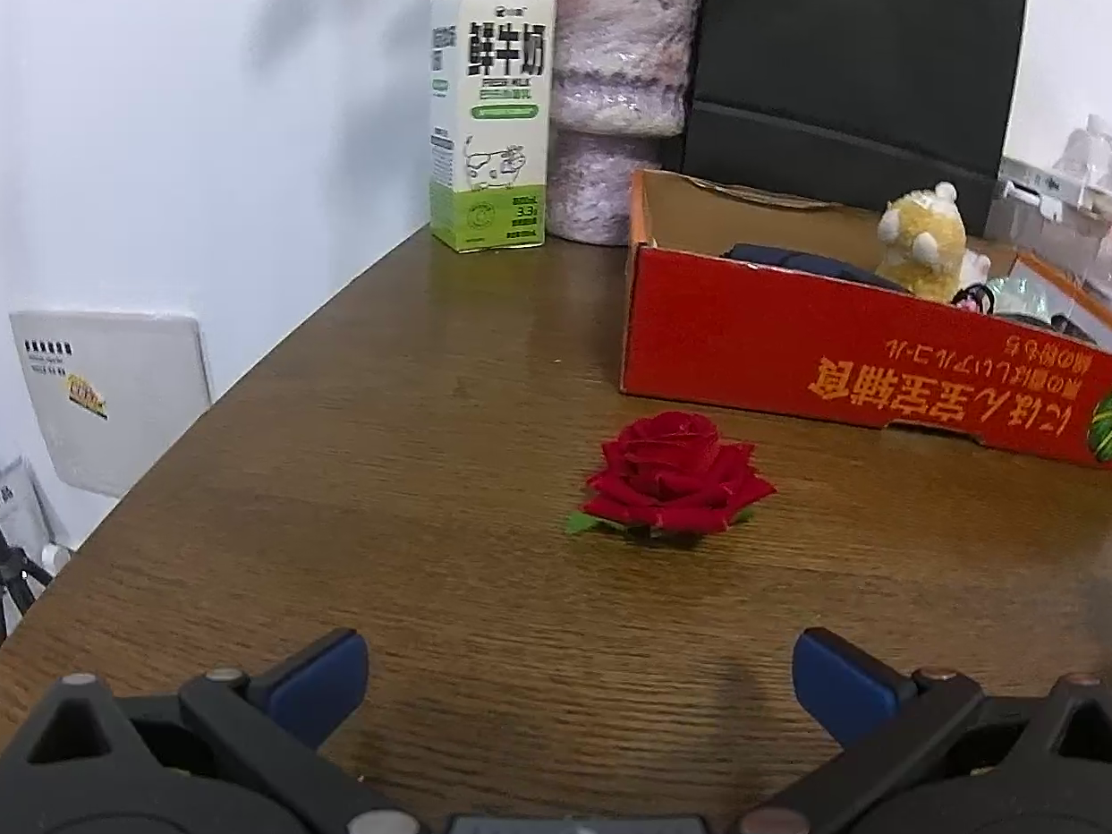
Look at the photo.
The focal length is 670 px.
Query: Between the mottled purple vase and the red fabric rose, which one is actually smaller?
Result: The red fabric rose.
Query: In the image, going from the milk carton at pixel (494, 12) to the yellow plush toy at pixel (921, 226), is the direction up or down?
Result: Down.
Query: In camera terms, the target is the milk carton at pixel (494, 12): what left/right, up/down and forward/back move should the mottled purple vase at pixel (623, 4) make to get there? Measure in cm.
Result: 8.9 cm to the left, 2.1 cm down, 1.7 cm back.
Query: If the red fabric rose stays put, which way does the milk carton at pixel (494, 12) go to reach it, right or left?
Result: Right.
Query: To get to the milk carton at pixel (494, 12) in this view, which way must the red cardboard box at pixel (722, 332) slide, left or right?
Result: Left.
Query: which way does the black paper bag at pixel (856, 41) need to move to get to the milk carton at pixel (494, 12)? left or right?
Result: Left.
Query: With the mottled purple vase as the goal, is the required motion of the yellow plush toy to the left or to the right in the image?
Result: Left.
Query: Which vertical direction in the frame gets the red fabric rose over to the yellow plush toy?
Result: Up.
